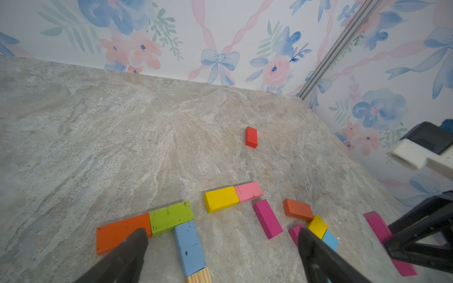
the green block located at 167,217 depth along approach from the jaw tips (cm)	9.6
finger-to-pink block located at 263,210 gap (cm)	21.7
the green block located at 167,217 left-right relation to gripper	left
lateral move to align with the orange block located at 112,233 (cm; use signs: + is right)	-13.6
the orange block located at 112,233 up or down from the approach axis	down
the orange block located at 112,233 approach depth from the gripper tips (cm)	6.5
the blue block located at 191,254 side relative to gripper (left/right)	left
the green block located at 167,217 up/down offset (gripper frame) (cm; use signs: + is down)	10.3
